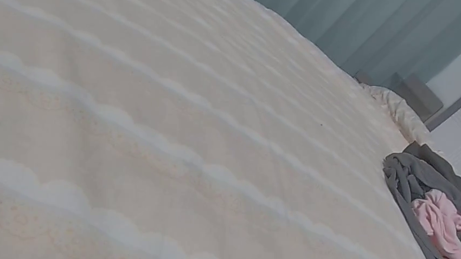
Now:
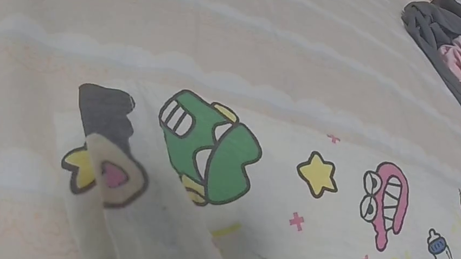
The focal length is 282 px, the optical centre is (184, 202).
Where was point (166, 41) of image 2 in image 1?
[199, 235]
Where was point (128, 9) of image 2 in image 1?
[168, 187]
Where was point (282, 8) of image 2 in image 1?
[294, 184]
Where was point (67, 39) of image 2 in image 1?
[109, 223]
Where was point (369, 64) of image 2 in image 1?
[357, 239]
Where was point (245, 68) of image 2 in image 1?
out of view
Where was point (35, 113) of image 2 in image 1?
out of view
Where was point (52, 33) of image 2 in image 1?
[94, 212]
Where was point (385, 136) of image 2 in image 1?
out of view
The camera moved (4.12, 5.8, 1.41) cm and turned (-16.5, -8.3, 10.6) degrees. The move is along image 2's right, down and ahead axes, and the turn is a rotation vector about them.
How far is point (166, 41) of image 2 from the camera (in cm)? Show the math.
In image 1: (199, 235)
Lens distortion: too large to triangulate
Depth by eye ≈ 14.3 cm
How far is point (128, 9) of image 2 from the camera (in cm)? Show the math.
In image 1: (168, 187)
Lens distortion: too large to triangulate
Depth by eye ≈ 14.6 cm
